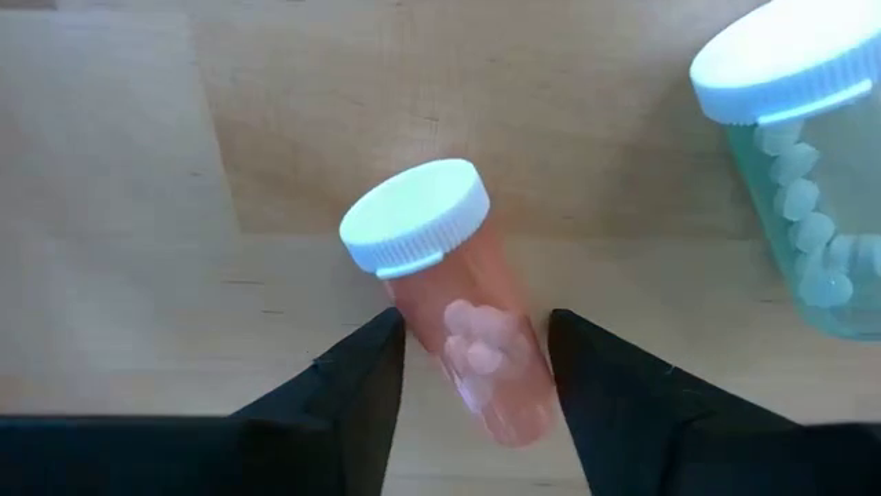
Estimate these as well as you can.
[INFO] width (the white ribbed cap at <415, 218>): 2.8 centimeters
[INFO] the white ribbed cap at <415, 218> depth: 8.0 centimeters
